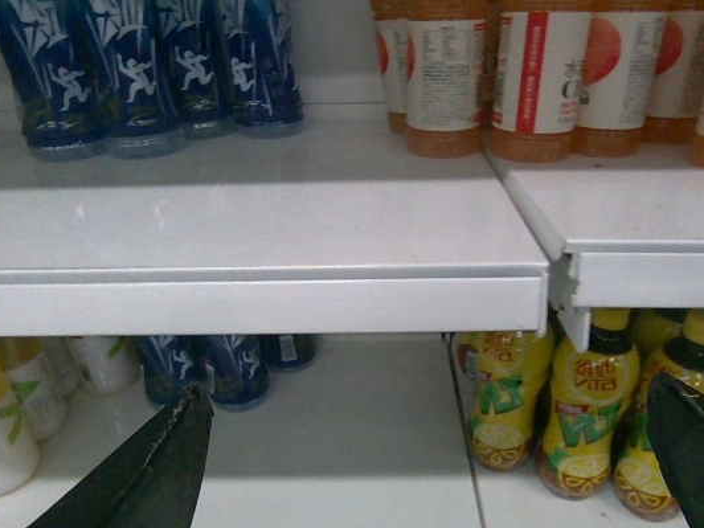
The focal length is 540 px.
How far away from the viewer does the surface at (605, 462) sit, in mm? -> Around 460 millimeters
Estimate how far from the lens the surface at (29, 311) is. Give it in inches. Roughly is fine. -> Around 12 inches
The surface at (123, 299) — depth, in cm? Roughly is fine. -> Around 29 centimeters
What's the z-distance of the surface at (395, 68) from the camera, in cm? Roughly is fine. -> Around 48 centimeters
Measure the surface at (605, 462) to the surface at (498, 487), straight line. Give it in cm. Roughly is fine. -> Around 10 centimeters
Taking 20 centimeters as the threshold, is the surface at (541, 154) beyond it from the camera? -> Yep
